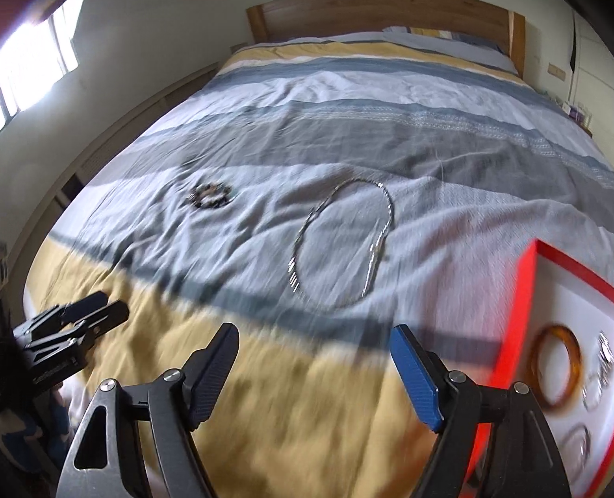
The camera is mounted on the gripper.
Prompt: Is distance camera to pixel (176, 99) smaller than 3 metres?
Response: yes

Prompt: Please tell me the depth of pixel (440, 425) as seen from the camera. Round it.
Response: approximately 0.05 metres

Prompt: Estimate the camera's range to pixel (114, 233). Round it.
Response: approximately 0.31 metres

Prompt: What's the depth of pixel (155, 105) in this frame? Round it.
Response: approximately 1.20 metres

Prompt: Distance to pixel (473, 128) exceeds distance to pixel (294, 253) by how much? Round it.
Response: approximately 0.09 metres

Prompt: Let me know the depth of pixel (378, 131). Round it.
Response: approximately 0.33 metres

